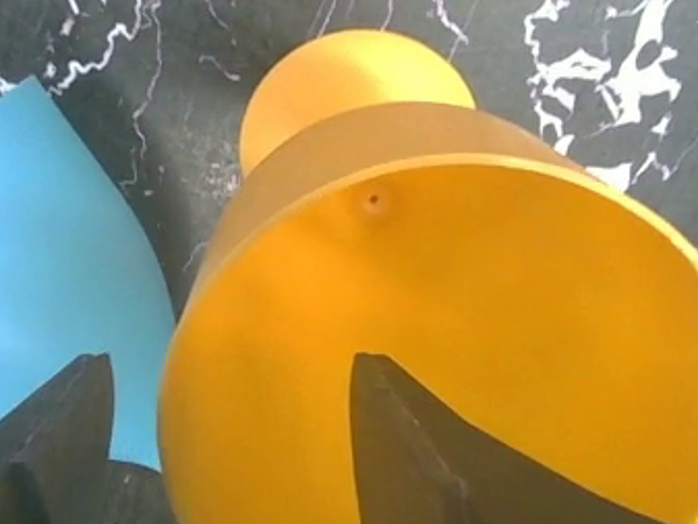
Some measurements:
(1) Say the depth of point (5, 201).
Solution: Roughly 21.7 centimetres.
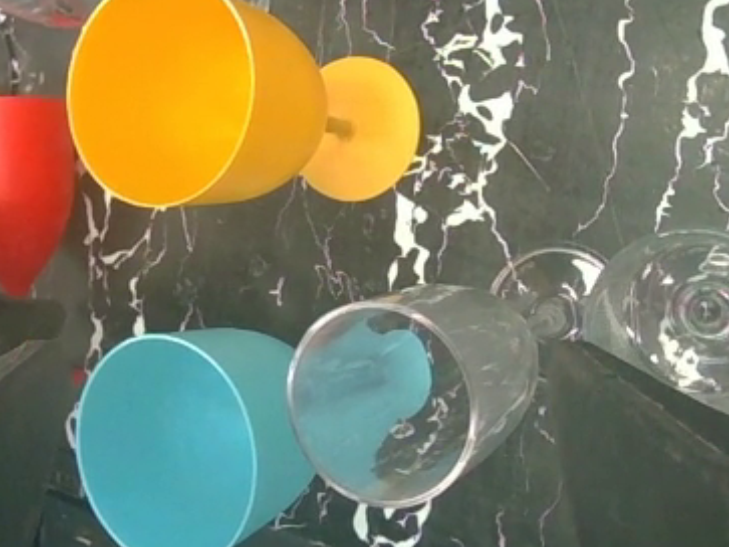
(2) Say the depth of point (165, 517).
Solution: Roughly 33.4 centimetres.
